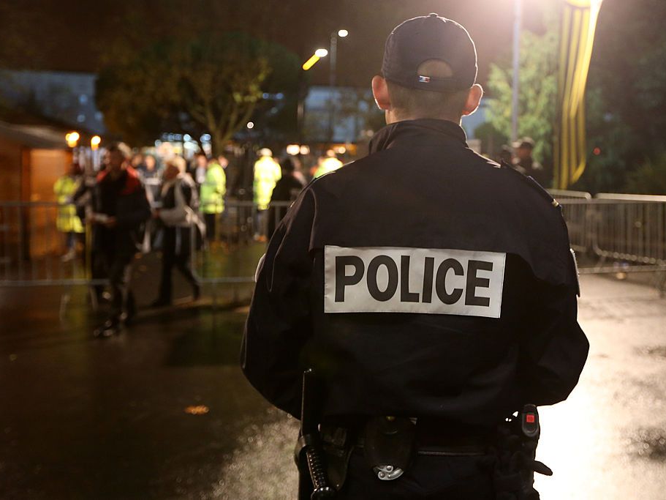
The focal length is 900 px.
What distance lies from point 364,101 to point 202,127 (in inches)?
523

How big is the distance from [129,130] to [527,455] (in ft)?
148

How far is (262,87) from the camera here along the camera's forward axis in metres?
43.6

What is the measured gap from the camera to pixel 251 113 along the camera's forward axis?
4135cm

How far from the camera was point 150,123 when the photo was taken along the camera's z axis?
147 feet

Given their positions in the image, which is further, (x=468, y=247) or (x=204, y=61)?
(x=204, y=61)

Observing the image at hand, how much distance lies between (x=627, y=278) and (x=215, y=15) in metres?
27.5

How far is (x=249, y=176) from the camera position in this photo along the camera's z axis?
74.5 ft

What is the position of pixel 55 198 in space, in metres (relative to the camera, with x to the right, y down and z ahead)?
(-5.69, -1.06, 18.42)

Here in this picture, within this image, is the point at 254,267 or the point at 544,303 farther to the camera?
the point at 254,267

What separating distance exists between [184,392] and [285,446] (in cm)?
150

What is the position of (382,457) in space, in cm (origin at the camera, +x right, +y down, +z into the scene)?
(12, 48, 210)

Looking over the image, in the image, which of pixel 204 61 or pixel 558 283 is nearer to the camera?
pixel 558 283

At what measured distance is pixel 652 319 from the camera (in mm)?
9647

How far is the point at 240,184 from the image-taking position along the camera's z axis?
23313 mm

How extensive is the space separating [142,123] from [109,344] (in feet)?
123

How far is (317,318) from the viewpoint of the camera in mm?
2227

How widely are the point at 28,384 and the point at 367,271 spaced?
17.7 ft

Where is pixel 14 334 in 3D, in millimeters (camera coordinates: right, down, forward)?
(-3201, 846, 9056)

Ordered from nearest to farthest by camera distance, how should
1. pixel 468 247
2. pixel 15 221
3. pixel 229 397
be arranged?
1. pixel 468 247
2. pixel 229 397
3. pixel 15 221

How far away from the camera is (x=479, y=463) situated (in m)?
2.15

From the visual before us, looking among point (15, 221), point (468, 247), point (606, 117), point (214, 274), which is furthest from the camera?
point (606, 117)

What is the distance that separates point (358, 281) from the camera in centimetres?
218
